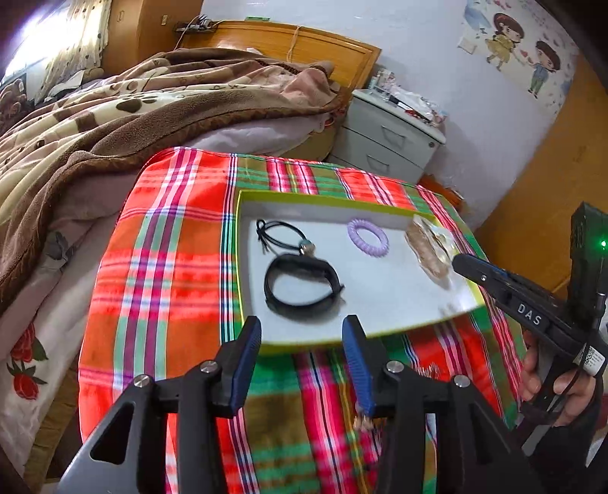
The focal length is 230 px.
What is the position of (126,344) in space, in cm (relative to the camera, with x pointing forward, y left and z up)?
(12.8, 12.8, -6.1)

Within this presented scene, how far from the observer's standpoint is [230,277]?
19.1 cm

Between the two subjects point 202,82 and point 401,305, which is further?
point 202,82

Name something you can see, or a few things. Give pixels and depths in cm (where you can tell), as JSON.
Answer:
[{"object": "purple spiral hair tie", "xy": [368, 237]}, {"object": "plaid cloth", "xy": [163, 273], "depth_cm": 17.3}, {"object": "brown blanket", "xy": [113, 114]}, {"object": "bead", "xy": [281, 237], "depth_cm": 23.3}, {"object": "black wristband", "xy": [300, 284], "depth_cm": 20.5}]

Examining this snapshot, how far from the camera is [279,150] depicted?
591mm

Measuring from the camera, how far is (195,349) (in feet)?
0.481

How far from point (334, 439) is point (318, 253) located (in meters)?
0.171

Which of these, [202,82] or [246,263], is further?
[202,82]

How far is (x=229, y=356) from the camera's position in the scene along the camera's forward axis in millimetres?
82

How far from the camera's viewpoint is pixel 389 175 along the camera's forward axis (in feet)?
2.860

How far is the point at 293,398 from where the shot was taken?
0.477 feet

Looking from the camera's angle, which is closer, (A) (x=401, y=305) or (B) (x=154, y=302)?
(B) (x=154, y=302)

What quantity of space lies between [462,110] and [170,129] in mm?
1366

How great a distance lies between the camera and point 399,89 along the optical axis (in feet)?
2.572

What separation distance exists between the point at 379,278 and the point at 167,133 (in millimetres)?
427

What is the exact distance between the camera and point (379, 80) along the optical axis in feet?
2.200

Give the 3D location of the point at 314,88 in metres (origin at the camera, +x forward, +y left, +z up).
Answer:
(0.655, -0.047, 0.604)

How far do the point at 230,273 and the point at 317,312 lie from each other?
0.264 ft
